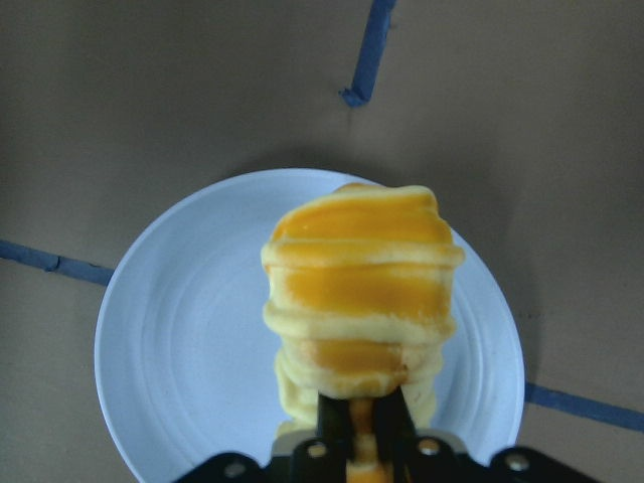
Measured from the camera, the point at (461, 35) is 20.8 centimeters away.
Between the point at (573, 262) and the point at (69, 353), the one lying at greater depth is the point at (69, 353).
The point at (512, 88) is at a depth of 20.9 centimeters.
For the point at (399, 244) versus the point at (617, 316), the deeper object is the point at (617, 316).
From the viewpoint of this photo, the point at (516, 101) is 21.0 centimeters away.
